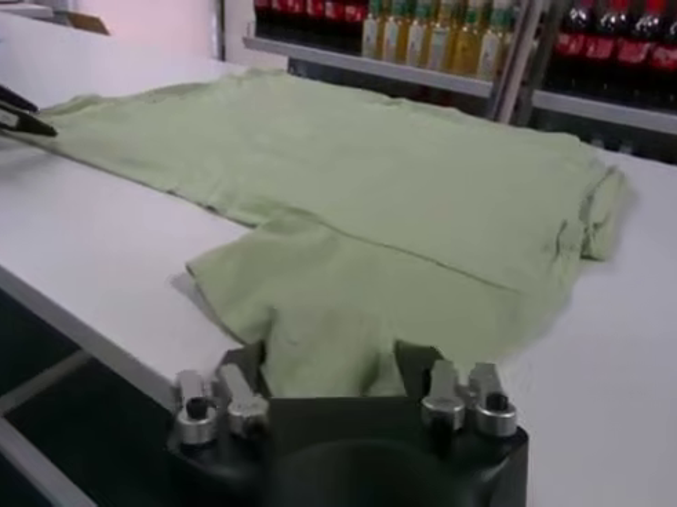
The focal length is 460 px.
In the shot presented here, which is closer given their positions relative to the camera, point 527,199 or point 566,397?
point 566,397

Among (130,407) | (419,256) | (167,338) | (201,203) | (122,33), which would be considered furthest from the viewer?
(122,33)

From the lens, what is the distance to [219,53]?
1597 mm

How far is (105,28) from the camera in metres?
2.76

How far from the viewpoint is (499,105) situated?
1.22 meters

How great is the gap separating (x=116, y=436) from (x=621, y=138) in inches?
60.73

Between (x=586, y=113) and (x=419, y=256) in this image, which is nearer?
(x=419, y=256)

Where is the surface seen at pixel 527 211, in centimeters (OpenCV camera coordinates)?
(16.6, -3.7, 40.9)

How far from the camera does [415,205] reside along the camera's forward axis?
400mm

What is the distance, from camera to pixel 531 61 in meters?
1.18

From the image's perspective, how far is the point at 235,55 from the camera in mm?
2358

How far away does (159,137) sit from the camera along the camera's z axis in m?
0.50

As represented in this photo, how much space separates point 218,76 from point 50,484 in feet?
2.50

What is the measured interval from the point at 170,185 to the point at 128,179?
0.149ft

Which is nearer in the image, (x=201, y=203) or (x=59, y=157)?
(x=201, y=203)

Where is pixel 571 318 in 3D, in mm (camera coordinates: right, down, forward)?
(157, 44, 314)

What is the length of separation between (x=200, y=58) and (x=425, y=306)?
0.80m

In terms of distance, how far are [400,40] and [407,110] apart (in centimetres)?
84.3

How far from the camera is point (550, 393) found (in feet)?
0.83

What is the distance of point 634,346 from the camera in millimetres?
296

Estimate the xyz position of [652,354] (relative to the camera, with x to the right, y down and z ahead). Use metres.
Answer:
(0.197, 0.064, 0.292)

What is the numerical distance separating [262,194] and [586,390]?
0.903ft

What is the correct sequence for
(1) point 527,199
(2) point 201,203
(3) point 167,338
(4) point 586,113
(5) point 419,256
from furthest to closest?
(4) point 586,113 → (1) point 527,199 → (2) point 201,203 → (5) point 419,256 → (3) point 167,338
